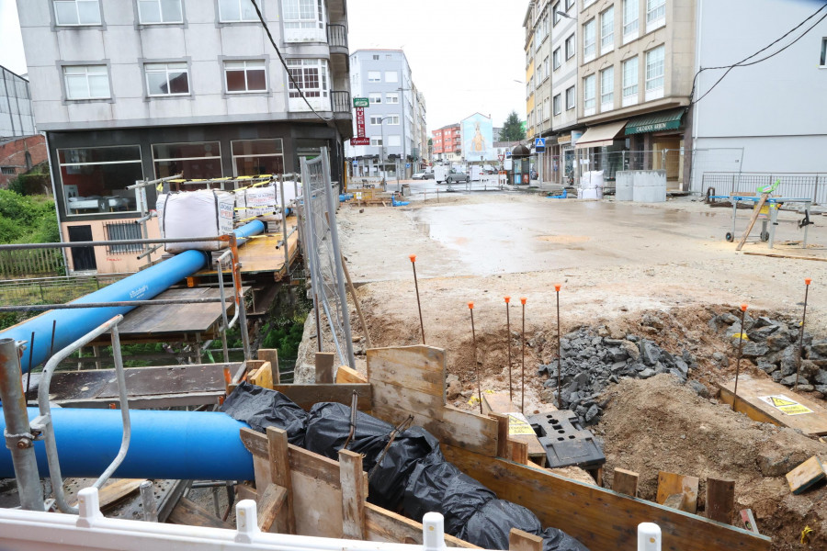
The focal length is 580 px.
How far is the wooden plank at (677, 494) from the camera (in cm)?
354.4
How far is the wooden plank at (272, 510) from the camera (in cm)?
314.0
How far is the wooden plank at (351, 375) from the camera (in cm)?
437.1
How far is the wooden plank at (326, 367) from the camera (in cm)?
444.5
